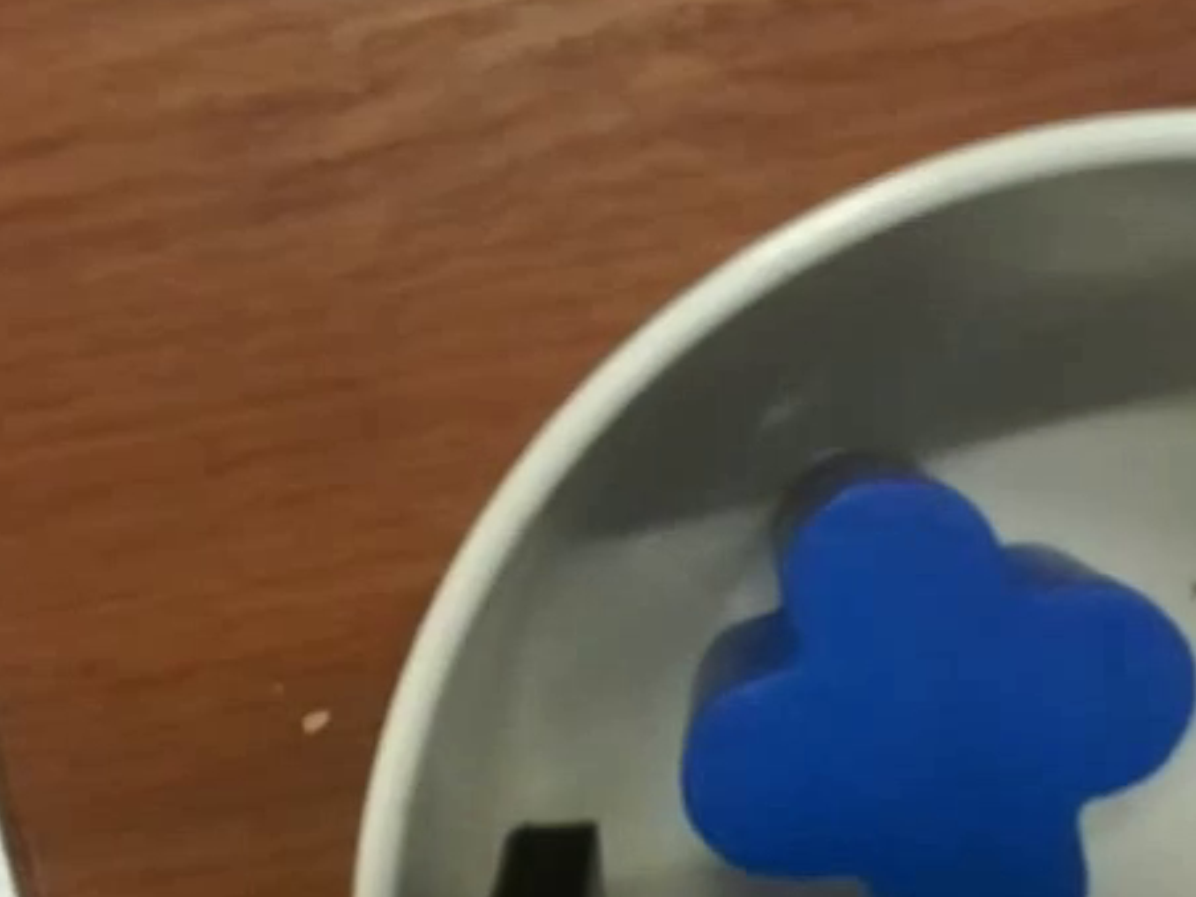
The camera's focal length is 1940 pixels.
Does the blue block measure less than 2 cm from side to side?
no
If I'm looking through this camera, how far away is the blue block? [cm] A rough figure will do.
Maybe 17 cm.
